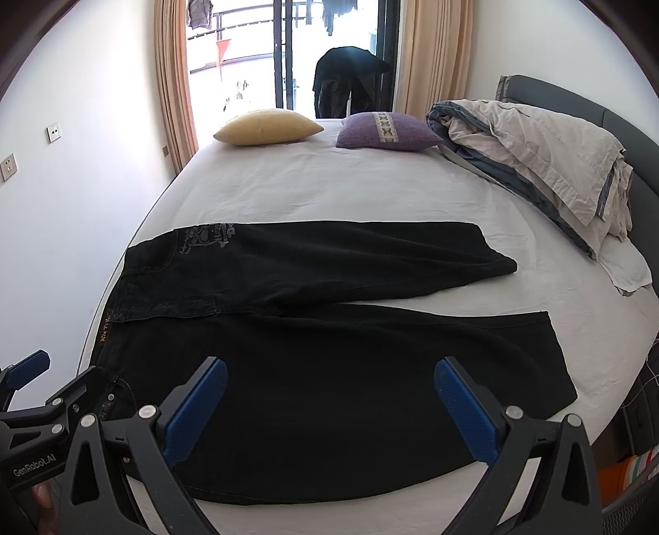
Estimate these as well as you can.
Could you estimate how far pixel column 438, row 127 is from the camera, in metres? Roughly is fine. Tell me briefly.
The depth at pixel column 438, row 127 is 0.92 m.
how far is pixel column 430, row 85 from pixel column 221, row 92 in real life
In metres, please. Roughly is fine. Answer in a sentence.
The 3D distance between pixel column 221, row 92 and pixel column 430, row 85 comes to 2.21 m.
In this image, which is closer: pixel column 326, row 81 or pixel column 362, row 438? Answer in a sentence.
Comparing pixel column 326, row 81 with pixel column 362, row 438, the nearer to the camera is pixel column 362, row 438.
Could you estimate how much farther pixel column 507, row 344 is from the camera than pixel column 452, row 478, in metres? Roughly is fine. Answer in a sentence.
With pixel column 452, row 478 set to zero depth, pixel column 507, row 344 sits at 0.11 m.
What's the range from the camera to pixel column 430, row 85, in metres? Roughly is fine. Answer in a sentence.
The camera is separated from pixel column 430, row 85 by 1.67 m.
